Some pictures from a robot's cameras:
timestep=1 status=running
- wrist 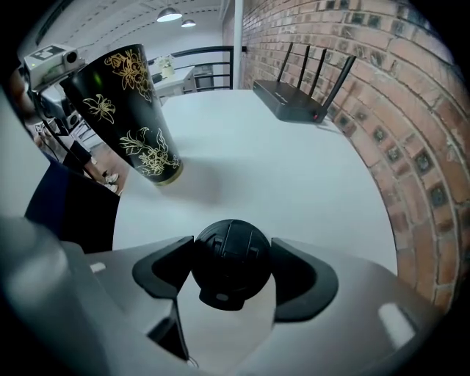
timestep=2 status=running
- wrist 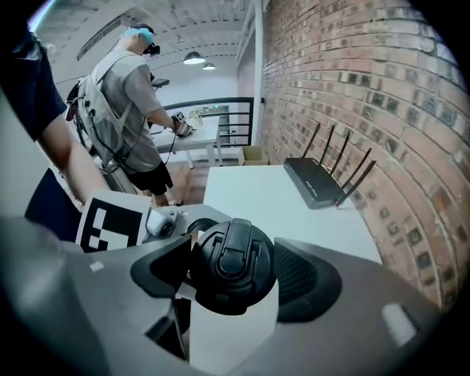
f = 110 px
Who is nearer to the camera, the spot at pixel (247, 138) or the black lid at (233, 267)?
the black lid at (233, 267)

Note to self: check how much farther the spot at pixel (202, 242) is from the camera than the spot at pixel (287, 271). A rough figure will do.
0.03 m

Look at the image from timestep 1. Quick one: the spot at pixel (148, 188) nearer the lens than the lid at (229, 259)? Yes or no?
no

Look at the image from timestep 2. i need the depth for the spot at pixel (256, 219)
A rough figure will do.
0.33 m

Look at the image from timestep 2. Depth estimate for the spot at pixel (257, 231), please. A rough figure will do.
0.10 m

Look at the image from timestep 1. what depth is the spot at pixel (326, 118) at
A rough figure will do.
0.30 m

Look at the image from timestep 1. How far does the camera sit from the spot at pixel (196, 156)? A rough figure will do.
0.20 m

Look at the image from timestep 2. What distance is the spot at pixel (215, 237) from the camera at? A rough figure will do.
0.09 m

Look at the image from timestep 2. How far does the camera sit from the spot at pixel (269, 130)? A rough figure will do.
1.33 m

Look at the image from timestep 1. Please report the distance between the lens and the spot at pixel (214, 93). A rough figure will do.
0.35 m

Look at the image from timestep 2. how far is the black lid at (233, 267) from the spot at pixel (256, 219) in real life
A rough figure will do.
0.26 m

